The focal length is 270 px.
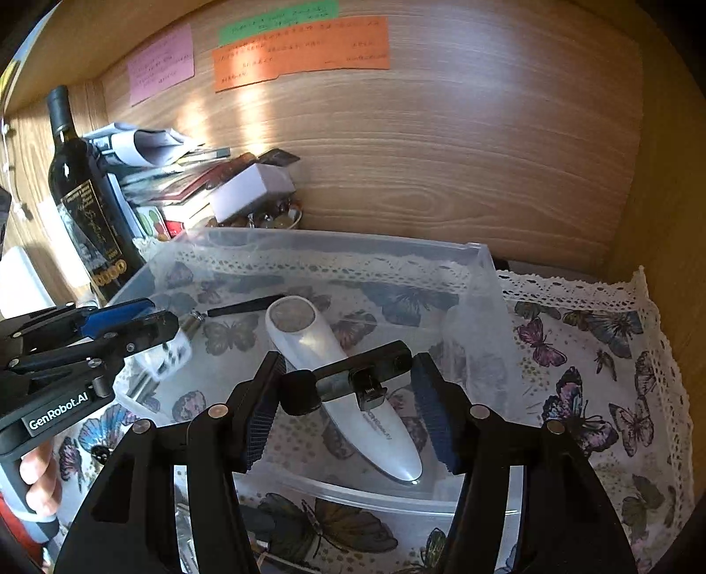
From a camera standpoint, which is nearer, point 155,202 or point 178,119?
point 155,202

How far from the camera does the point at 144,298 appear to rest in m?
0.15

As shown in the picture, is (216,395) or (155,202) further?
(155,202)

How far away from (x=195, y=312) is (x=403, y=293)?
195mm

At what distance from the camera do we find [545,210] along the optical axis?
242 millimetres

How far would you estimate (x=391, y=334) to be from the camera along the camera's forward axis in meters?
0.21

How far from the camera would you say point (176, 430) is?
6.6 centimetres

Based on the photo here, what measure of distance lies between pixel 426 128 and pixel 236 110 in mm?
218

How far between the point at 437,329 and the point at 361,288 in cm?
8.0

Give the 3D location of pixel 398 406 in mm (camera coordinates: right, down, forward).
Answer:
(34, 74, 164)

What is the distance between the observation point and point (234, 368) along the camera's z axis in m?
0.19

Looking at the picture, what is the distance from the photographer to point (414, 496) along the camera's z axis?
0.12 m

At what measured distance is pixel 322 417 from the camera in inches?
6.28

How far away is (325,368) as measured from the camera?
11.3 cm

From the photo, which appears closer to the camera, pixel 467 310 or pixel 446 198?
pixel 467 310

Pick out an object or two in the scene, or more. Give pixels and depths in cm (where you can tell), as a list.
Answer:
- dark wine bottle (84, 208)
- clear plastic bin (481, 283)
- black strap (246, 305): 23.8 cm
- box (170, 356): 16.2 cm

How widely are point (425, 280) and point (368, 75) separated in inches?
8.43

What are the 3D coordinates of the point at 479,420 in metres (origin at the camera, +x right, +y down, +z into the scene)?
(0.039, 0.038, 0.067)
